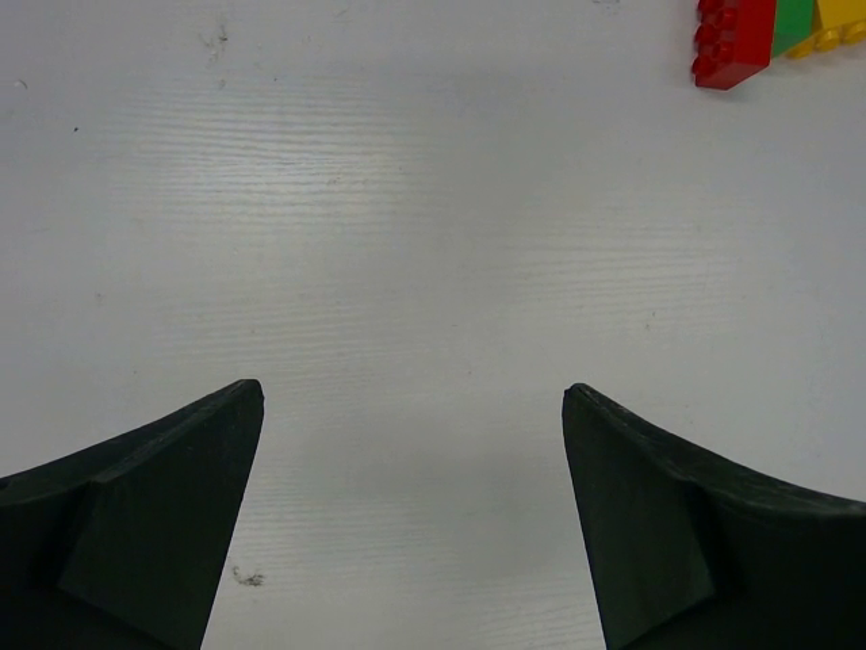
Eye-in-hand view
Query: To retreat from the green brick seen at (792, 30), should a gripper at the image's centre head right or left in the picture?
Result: left
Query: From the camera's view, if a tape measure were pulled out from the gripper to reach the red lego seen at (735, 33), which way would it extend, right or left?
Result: right
